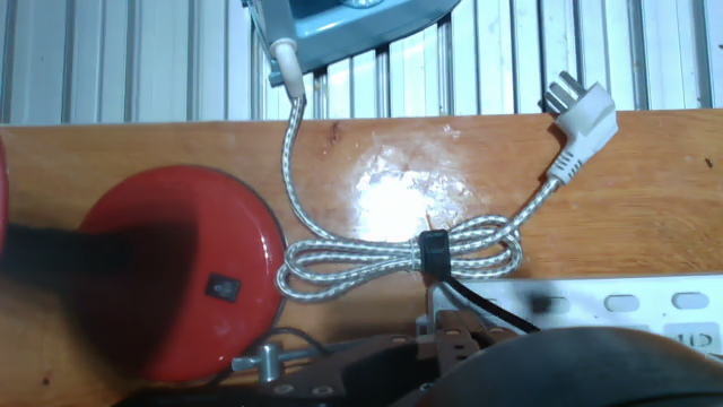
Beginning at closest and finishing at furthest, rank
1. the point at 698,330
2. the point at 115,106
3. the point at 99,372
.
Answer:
the point at 698,330 < the point at 99,372 < the point at 115,106

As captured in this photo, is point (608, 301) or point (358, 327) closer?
point (608, 301)

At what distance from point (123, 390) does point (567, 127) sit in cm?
32.9

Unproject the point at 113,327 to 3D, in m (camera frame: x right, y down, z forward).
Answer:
(-0.154, 0.073, 0.309)

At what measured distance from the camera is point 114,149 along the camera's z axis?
349 millimetres

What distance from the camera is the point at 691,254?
334mm

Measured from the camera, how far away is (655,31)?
0.36 meters

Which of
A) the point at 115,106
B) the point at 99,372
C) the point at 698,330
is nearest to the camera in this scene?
the point at 698,330

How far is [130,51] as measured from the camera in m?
0.36

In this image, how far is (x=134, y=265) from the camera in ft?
1.02

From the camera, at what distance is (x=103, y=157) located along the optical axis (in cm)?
34.9

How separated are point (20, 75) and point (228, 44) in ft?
0.49

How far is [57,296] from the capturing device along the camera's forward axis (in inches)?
13.19

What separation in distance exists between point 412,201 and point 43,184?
25.0 cm

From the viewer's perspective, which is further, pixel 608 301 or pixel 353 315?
pixel 353 315

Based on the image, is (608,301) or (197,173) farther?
(197,173)

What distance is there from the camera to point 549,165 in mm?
343

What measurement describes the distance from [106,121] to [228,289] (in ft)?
0.50

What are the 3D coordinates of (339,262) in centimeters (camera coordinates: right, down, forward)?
(-1.9, 3.7, 32.7)

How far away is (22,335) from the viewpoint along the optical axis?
13.10 inches

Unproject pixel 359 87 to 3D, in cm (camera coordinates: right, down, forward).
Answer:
(-0.6, -8.2, 35.5)

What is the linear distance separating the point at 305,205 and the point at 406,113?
94mm
